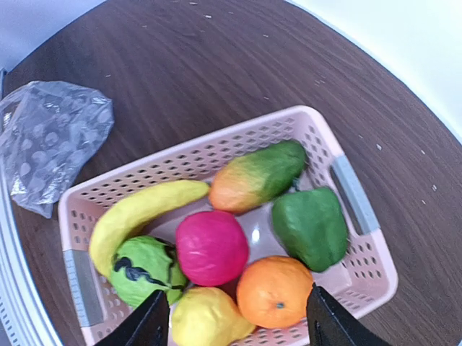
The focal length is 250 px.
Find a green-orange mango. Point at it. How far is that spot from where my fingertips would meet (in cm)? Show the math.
Where the fingertips would meet: at (238, 302), depth: about 9.2 cm
Green-orange mango: at (257, 176), depth: about 24.5 cm
Forward = object depth - fingertip depth = 24.5 - 9.2 = 15.3 cm
Right of the fingertips: about 2.1 cm
Down from the fingertips: about -5.0 cm
Distance = sqrt(forward^2 + right^2 + down^2) = sqrt(15.3^2 + 2.1^2 + (-5.0)^2) = 16.2 cm
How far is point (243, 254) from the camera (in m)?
0.214
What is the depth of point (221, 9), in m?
0.448
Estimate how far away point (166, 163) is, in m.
0.242
